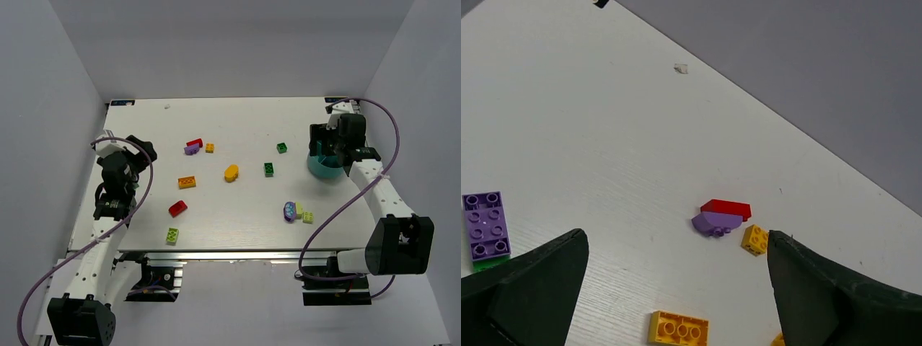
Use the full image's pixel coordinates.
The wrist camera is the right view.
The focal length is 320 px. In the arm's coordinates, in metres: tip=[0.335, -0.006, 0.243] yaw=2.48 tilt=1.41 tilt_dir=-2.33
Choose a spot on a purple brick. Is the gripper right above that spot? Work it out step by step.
Purple brick: pixel (486, 227)
Where the gripper would land: (569, 310)
Error right in the image ≈ -0.092 m
Error up in the image ≈ 0.061 m
Image right, in the arm's axes = (cos(yaw), sin(yaw)) = (cos(2.48), sin(2.48)) = (-0.789, 0.614)
Image up, in the arm's axes = (-sin(yaw), cos(yaw)) = (-0.614, -0.789)
Move = error right * image right + error up * image up = -0.092 * (-0.789, 0.614) + 0.061 * (-0.614, -0.789) = (0.035, -0.105) m
Goal = tip + move = (0.335, -0.006) + (0.035, -0.105) = (0.370, -0.111) m
Distance to move = sqrt(0.035^2 + (-0.105)^2) = 0.111 m
Lined up (within 0.02 m)? 0.111 >= 0.02, so no
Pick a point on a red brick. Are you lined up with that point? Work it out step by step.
Red brick: pixel (725, 207)
Where the gripper would land: (569, 310)
Error right in the image ≈ 0.171 m
Error up in the image ≈ 0.142 m
Image right, in the arm's axes = (cos(yaw), sin(yaw)) = (cos(2.48), sin(2.48)) = (-0.789, 0.614)
Image up, in the arm's axes = (-sin(yaw), cos(yaw)) = (-0.614, -0.789)
Move = error right * image right + error up * image up = 0.171 * (-0.789, 0.614) + 0.142 * (-0.614, -0.789) = (-0.222, -0.007) m
Goal = tip + move = (0.335, -0.006) + (-0.222, -0.007) = (0.113, -0.013) m
Distance to move = sqrt((-0.222)^2 + (-0.007)^2) = 0.222 m
Lined up (within 0.02 m)? 0.222 >= 0.02, so no
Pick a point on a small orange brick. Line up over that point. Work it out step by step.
Small orange brick: pixel (755, 239)
Where the gripper would land: (569, 310)
Error right in the image ≈ 0.230 m
Error up in the image ≈ 0.113 m
Image right, in the arm's axes = (cos(yaw), sin(yaw)) = (cos(2.48), sin(2.48)) = (-0.789, 0.614)
Image up, in the arm's axes = (-sin(yaw), cos(yaw)) = (-0.614, -0.789)
Move = error right * image right + error up * image up = 0.230 * (-0.789, 0.614) + 0.113 * (-0.614, -0.789) = (-0.251, 0.052) m
Goal = tip + move = (0.335, -0.006) + (-0.251, 0.052) = (0.084, 0.046) m
Distance to move = sqrt((-0.251)^2 + 0.052^2) = 0.256 m
Lined up already (within 0.02 m)? 0.256 >= 0.02, so no
